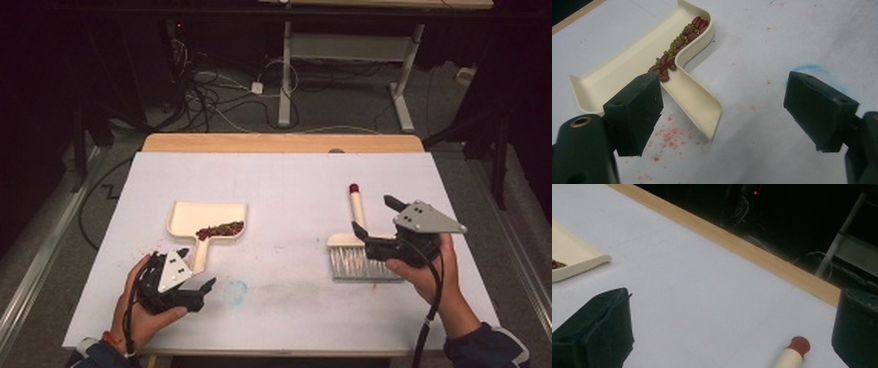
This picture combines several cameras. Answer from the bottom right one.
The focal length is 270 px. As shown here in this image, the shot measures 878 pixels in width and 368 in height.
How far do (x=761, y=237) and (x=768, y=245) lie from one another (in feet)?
0.352

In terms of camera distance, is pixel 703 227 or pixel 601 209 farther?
pixel 703 227

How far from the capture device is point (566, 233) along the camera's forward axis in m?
0.401

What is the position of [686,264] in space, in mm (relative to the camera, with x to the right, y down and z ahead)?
(-42, -16, 404)

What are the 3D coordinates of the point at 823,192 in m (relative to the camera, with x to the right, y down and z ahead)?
(0.626, -0.483, 1.617)

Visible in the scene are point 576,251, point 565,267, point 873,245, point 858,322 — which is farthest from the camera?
point 873,245

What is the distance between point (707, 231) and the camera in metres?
0.549

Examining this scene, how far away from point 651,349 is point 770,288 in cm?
20.5

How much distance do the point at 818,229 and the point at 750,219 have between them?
1.730 ft

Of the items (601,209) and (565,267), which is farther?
(601,209)

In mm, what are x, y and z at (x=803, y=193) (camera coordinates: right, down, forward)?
(544, -508, 1724)

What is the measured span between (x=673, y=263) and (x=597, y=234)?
128 mm

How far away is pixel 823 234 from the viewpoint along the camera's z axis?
5.484 ft

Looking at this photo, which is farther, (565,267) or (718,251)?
(718,251)

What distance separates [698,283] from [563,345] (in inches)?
12.29

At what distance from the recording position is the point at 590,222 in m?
0.444

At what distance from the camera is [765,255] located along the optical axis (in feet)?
1.711

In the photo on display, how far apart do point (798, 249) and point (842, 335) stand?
1836 mm

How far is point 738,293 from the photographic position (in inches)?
14.74

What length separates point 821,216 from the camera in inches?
65.40

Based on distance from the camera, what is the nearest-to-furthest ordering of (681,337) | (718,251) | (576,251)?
(681,337) → (576,251) → (718,251)

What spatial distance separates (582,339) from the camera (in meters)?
0.066

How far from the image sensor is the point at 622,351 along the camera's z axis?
90 mm
